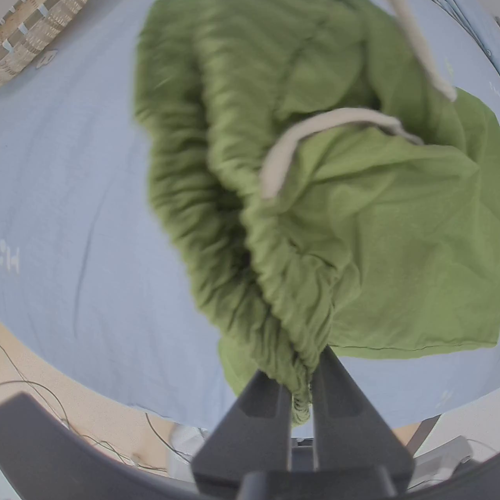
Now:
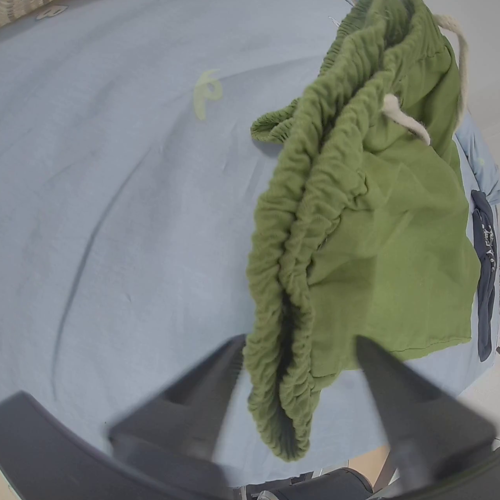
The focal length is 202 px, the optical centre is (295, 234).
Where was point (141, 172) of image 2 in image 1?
[115, 185]
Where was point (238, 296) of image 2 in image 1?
[183, 276]
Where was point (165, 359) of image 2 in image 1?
[135, 316]
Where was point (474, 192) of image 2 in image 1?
out of view
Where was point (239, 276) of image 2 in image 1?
[183, 260]
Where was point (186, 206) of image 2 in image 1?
[145, 207]
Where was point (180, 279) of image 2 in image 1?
[142, 261]
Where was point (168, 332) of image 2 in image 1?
[136, 298]
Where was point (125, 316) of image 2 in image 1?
[111, 285]
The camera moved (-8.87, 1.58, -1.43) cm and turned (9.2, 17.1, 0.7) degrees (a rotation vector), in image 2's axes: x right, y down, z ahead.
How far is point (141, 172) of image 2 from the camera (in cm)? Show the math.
In image 1: (115, 185)
Lens distortion: too large to triangulate
Depth by eye ≈ 9.9 cm
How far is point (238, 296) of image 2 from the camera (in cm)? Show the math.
In image 1: (183, 276)
Lens distortion: too large to triangulate
Depth by eye ≈ 11.9 cm
